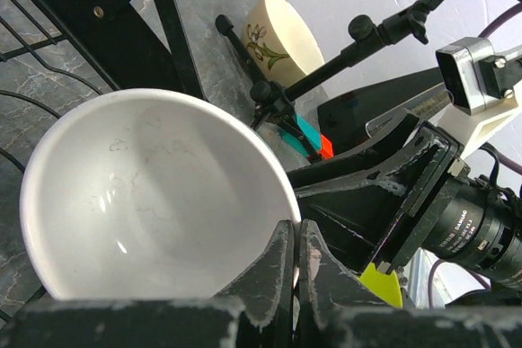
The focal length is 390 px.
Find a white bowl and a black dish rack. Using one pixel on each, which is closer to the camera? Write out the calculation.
White bowl: at (158, 194), depth ~ 18.3 cm
Black dish rack: at (86, 21), depth ~ 22.5 cm
Depths: 18.3 < 22.5
Closer: white bowl
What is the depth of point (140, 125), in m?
0.16
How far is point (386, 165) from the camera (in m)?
0.24
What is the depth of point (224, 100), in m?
0.38
